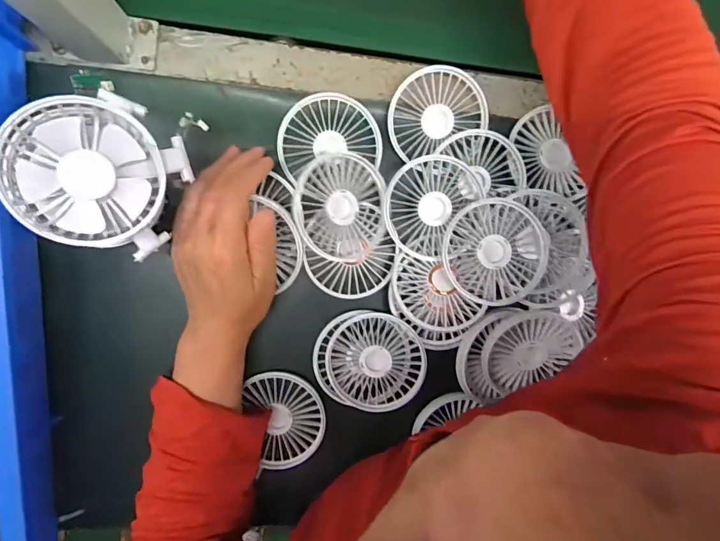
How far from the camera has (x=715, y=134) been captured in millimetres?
235

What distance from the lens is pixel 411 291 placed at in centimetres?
38.5

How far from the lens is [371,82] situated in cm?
37.6

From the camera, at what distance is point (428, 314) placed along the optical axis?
37.6cm

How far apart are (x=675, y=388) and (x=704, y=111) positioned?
0.161 meters

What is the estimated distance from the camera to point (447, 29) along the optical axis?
15.53 inches

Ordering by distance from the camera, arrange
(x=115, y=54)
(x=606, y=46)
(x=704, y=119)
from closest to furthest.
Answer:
(x=704, y=119) < (x=606, y=46) < (x=115, y=54)

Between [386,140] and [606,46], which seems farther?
[386,140]

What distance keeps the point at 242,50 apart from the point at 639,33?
0.956ft

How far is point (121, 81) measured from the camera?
335mm

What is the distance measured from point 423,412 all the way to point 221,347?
199 millimetres

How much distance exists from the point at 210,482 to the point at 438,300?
9.20 inches

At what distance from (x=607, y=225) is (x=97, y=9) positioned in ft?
1.231

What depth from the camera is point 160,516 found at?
32.8 centimetres

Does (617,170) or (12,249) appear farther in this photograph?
(12,249)

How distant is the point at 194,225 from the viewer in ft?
1.020

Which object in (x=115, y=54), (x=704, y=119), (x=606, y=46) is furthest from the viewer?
(x=115, y=54)

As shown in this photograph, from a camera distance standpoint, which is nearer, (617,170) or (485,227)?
(617,170)

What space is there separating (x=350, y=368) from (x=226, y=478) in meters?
0.136

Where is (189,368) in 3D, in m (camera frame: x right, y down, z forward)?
(-0.135, 0.078, 0.338)

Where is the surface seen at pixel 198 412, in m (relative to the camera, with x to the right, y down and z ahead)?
(-0.126, 0.111, 0.332)

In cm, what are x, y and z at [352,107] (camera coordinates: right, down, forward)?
(-0.7, -14.2, 37.2)

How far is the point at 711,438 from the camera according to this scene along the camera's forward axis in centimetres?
17.7
